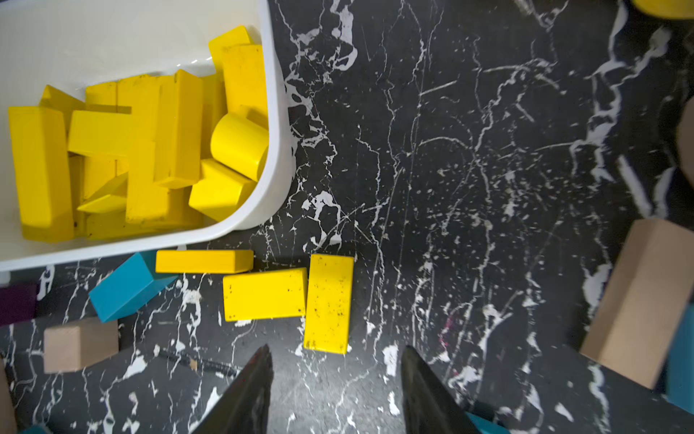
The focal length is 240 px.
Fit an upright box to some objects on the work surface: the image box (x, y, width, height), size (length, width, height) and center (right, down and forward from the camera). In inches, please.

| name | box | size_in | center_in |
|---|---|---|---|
| blue wooden block | [90, 251, 88, 72] | [2.3, 1.1, 1.0] | [-6.1, 1.9, 7.1] |

